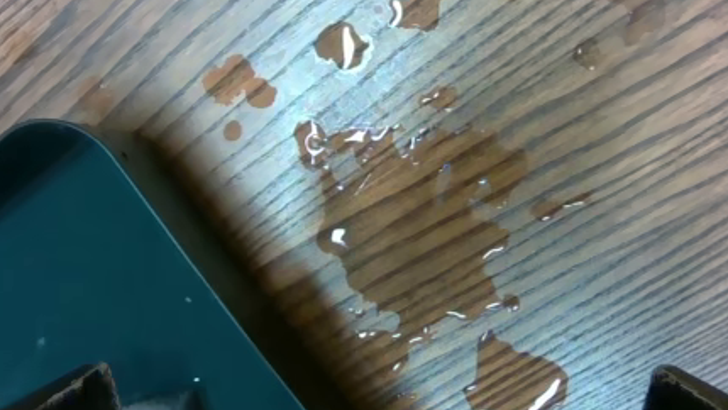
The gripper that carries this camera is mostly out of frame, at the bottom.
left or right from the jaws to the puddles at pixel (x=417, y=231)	Right
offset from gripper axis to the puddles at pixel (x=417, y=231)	0.6 in to the right and 1.1 in down
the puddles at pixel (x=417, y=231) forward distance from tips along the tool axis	4.3 in
